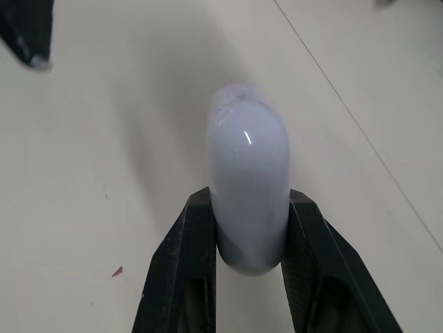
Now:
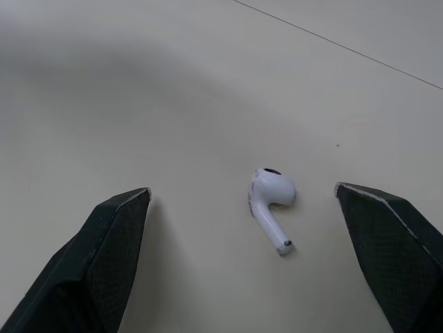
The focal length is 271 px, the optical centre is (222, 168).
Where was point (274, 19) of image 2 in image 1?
[310, 57]
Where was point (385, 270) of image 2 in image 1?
on the gripper
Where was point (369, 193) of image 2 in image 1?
on the gripper
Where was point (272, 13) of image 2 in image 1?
[310, 51]
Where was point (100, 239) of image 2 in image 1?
on the gripper
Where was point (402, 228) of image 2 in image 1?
on the gripper
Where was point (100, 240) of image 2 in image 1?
on the gripper
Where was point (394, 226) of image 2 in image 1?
on the gripper
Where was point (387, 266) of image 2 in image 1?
on the gripper
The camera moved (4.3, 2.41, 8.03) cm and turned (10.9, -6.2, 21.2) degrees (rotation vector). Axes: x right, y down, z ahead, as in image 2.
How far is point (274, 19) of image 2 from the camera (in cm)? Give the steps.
In image 1: (310, 57)
Lens distortion: small
Corrected for the turn = (310, 57) rotated by (-10.9, 6.2, -21.2) degrees = (300, 82)
Shift in y = 82 − 19 = 63 px
Pixels from centre = 82 − 168 = -86 px
Depth = (focal length × move down − pixels from centre × move ahead) / shift = (271 × 2.41 − (-86) × 8.03) / 63 = (653.11 − (-690.58)) / 63 = 1343.69 / 63 = 21.3 cm
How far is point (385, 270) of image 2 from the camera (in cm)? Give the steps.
In image 1: it moves with the camera, so can't triangulate
Depth by eye ≈ 7.0 cm
